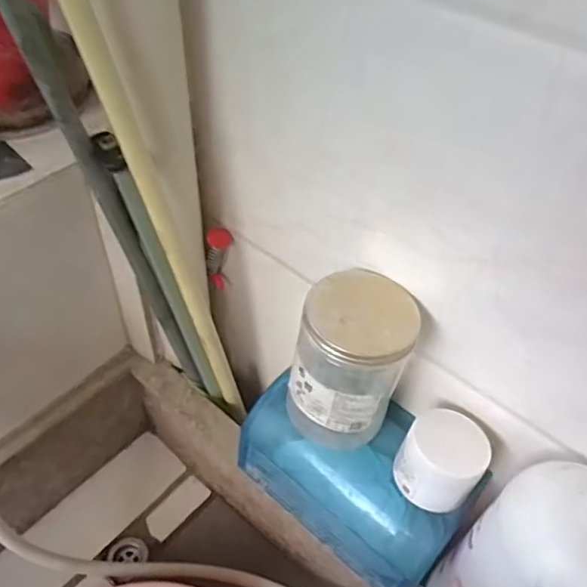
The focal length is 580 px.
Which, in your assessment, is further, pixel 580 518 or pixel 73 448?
pixel 73 448

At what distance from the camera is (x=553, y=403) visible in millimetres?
470

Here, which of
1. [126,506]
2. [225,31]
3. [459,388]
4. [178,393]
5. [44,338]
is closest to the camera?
[225,31]

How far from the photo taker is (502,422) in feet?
1.705

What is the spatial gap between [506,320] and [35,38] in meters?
0.423

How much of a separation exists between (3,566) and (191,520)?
252 mm

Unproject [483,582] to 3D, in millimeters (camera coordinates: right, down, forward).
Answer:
(152, 231, 468)

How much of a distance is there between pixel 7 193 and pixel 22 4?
16.1 centimetres

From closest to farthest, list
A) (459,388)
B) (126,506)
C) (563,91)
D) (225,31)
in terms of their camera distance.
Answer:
(563,91)
(225,31)
(459,388)
(126,506)

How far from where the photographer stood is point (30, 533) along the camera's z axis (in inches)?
30.28

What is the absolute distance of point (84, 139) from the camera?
0.492 metres

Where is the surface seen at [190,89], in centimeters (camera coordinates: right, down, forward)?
(-9.6, -18.8, 53.2)

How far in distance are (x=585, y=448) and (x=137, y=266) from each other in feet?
1.442

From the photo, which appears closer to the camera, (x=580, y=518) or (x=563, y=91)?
(x=563, y=91)

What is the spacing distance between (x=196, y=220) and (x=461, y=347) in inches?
11.41

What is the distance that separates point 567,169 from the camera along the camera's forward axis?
1.179 ft

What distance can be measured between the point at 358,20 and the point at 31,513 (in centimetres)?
74.6

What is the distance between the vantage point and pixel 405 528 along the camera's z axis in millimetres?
525

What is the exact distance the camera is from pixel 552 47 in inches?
13.12

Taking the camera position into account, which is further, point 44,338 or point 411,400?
point 44,338

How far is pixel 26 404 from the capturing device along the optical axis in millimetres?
672

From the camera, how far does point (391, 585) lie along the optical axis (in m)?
0.561

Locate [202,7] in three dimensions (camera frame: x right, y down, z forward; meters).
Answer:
(-0.075, -0.235, 0.476)
